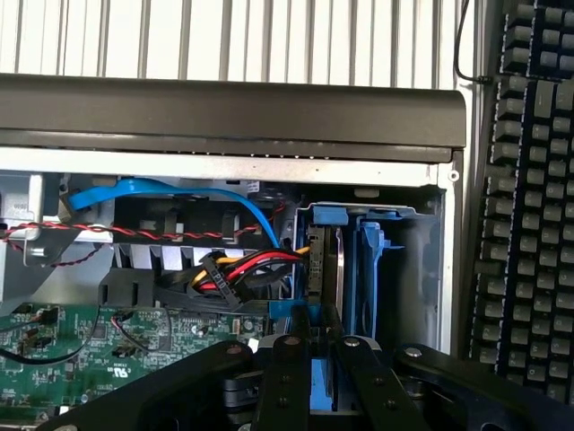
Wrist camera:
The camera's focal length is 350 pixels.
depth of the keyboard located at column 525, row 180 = 11.8 in.
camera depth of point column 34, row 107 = 6.4 in.
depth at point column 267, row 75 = 13.4 in.
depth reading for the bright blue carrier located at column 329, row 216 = 6.8 in.
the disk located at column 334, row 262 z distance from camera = 7.0 in.
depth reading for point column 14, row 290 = 9.4 in.
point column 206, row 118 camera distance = 6.3 in.
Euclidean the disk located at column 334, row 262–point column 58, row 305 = 10.7 in.
